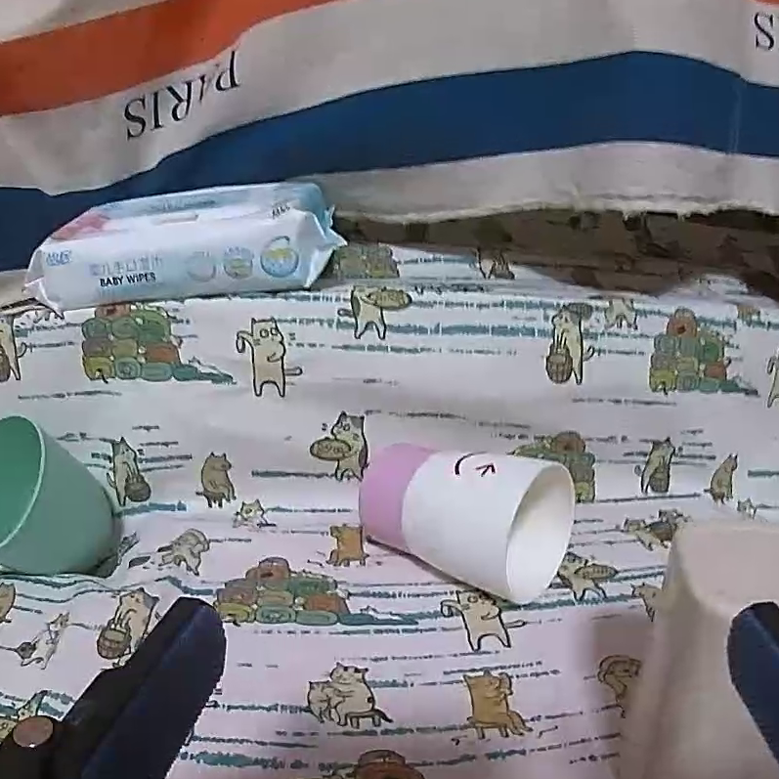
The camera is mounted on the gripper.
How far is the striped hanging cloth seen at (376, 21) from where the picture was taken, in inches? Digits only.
13.9
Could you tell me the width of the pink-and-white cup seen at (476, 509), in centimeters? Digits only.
6.9
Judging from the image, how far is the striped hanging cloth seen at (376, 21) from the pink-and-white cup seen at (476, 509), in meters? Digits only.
0.342
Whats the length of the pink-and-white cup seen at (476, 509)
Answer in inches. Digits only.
5.0
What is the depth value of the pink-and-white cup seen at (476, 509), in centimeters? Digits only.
30.3
